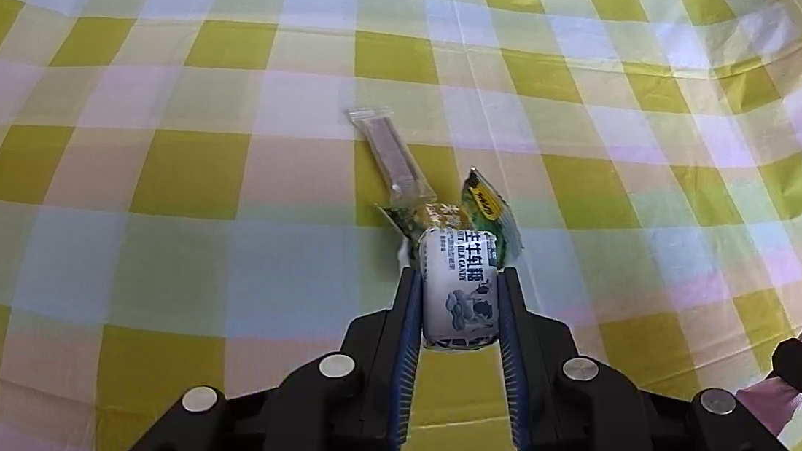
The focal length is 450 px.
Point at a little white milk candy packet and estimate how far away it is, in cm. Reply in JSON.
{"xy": [459, 261], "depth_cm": 12.2}
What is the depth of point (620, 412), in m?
0.06
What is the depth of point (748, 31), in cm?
38.8
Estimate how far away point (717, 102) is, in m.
0.38
